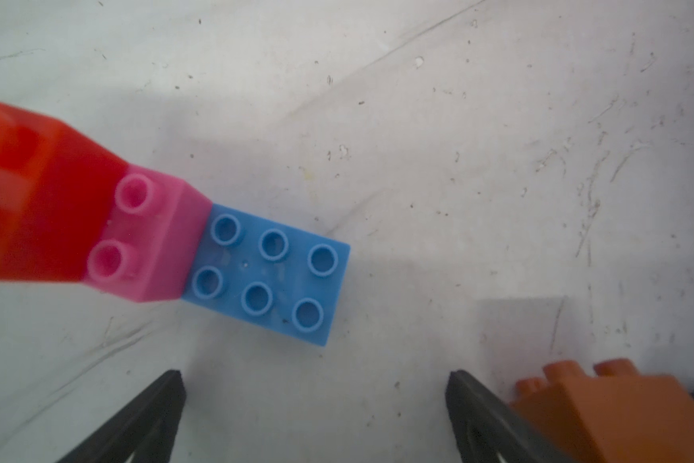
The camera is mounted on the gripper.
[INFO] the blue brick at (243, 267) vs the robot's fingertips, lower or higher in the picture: Higher.
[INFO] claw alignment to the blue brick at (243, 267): 24 mm to the left; 41 mm up.
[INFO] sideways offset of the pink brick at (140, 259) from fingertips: 44 mm to the left.
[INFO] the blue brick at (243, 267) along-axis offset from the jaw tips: 10 mm.
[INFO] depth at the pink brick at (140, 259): 67 mm.
